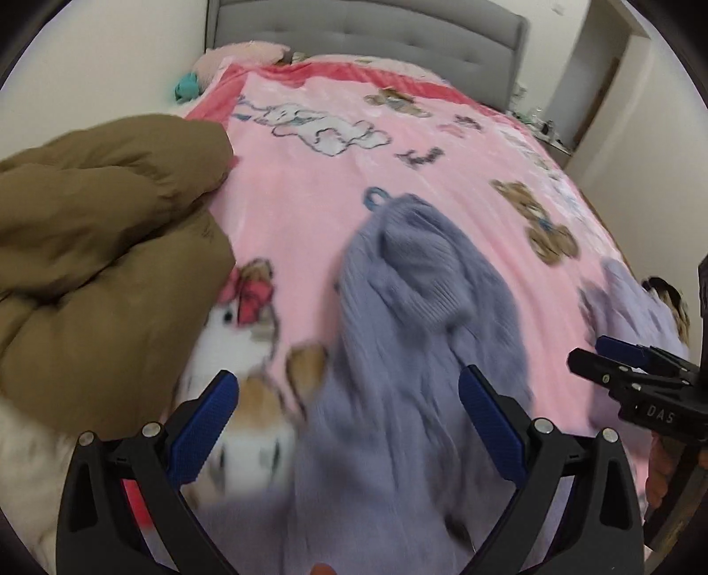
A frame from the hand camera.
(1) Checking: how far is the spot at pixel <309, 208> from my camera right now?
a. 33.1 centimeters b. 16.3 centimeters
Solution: a
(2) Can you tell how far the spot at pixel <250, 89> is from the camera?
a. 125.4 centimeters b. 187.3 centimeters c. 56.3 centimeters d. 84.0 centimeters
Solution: c
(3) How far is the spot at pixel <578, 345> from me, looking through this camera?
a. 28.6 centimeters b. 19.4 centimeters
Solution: a
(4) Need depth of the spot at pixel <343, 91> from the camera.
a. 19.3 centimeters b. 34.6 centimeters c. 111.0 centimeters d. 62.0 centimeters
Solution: d
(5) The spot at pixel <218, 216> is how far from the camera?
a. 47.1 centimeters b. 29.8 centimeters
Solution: b
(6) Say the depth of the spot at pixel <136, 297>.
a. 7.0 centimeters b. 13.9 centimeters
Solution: b
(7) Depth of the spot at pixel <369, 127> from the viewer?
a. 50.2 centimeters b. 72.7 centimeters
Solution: a
